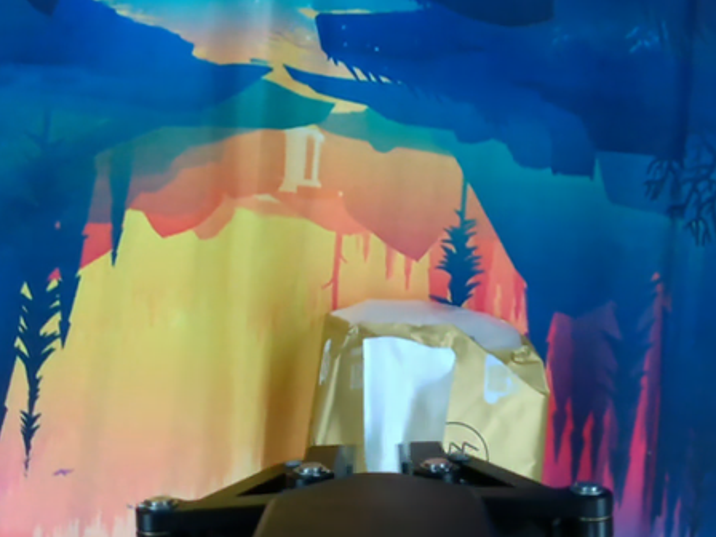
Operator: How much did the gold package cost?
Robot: I can't tell its price from the photo.
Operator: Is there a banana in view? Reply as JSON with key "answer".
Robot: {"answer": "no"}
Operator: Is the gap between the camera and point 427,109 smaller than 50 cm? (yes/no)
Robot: Yes
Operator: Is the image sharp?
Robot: No, the image looks somewhat soft and blurry.
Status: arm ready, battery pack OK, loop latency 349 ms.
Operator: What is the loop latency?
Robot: 349 ms
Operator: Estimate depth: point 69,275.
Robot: 33.3 cm
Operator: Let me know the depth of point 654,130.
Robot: 34.2 cm
